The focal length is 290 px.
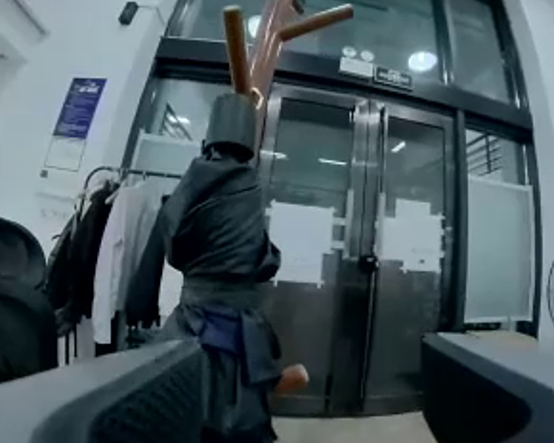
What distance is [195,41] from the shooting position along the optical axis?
196.7cm

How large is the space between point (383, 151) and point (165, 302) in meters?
1.71

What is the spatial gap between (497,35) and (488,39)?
20.6 centimetres

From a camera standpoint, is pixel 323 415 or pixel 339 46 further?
pixel 339 46

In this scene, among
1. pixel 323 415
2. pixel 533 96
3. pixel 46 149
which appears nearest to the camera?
pixel 46 149

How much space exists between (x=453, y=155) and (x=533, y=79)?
1.37 m

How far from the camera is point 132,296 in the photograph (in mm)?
1243

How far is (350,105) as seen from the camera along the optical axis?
201.6 centimetres

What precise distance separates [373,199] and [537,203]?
165.8 cm

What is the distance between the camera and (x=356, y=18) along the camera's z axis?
2223mm

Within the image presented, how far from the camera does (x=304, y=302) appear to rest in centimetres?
185.4

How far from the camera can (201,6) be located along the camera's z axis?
2.20m

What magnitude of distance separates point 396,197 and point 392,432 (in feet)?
5.33

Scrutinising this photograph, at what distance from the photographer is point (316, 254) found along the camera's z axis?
1883 millimetres

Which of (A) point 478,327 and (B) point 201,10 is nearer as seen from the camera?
(A) point 478,327

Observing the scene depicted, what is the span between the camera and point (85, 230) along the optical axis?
1.29m

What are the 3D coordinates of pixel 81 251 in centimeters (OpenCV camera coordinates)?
(-93.0, 14.8, 125.7)

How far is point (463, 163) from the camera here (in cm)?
197.5

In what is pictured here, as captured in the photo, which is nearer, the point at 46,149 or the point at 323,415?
the point at 46,149

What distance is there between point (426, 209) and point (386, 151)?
0.53m

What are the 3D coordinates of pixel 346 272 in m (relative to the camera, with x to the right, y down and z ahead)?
(0.463, 0.344, 1.879)

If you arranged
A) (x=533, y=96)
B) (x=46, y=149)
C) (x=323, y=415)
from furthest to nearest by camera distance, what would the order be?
(x=533, y=96), (x=323, y=415), (x=46, y=149)

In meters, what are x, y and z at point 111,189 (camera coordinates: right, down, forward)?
(-0.876, -0.157, 1.434)
